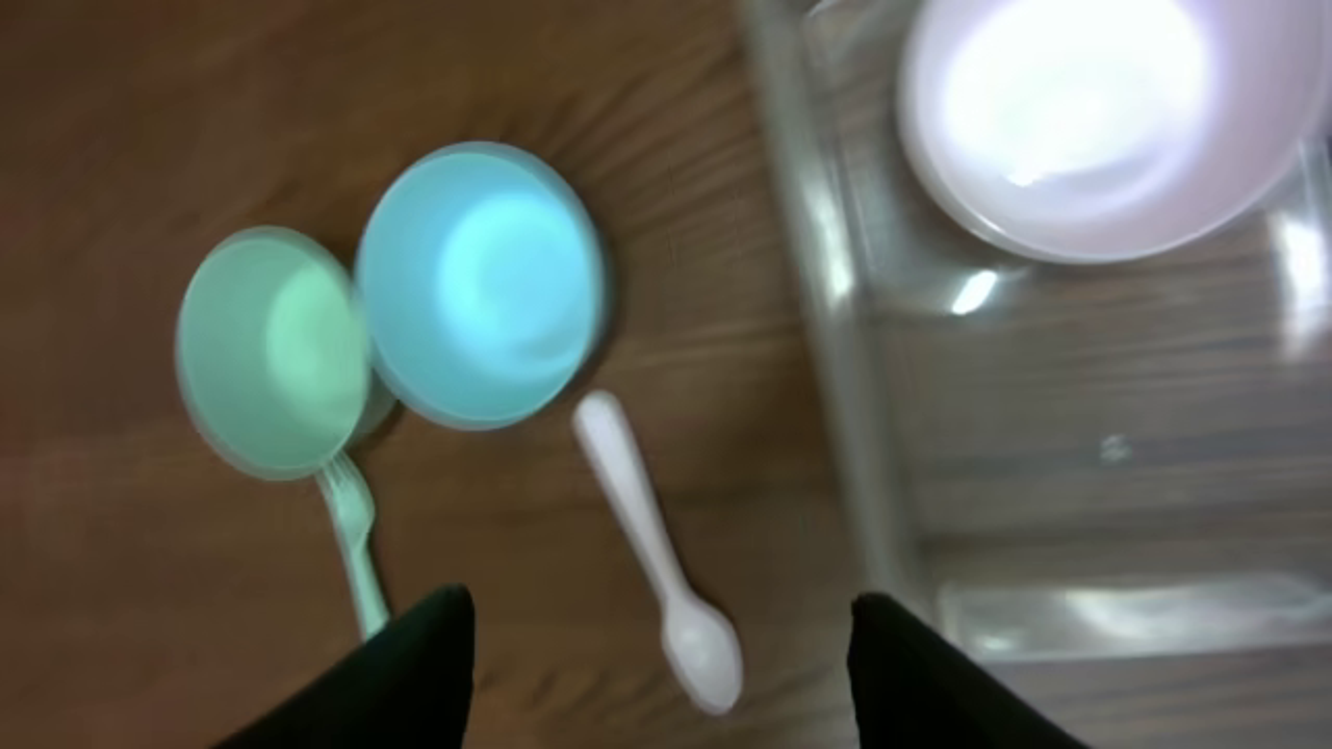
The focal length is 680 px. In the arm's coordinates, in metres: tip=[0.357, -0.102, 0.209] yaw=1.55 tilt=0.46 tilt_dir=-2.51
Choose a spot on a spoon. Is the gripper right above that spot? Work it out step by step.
Spoon: pixel (700, 643)
Spot straight below the gripper: (805, 410)
Offset right in the picture ≈ -0.046 m
Offset up in the picture ≈ -0.115 m
Picture right, in the arm's axes = (cos(yaw), sin(yaw)) = (cos(1.55), sin(1.55)) = (0.021, 1.000)
Picture up, in the arm's axes = (-sin(yaw), cos(yaw)) = (-1.000, 0.021)
Move = offset right × picture right + offset up × picture up = -0.046 × (0.021, 1.000) + (-0.115) × (-1.000, 0.021) = (0.114, -0.048) m
Goal = tip + move = (0.357, -0.102) + (0.114, -0.048) = (0.471, -0.150) m
Length of the move = √(0.114² + (-0.048)²) = 0.124 m
Lined up (within 0.02 m)? 0.124 ≥ 0.02, so no
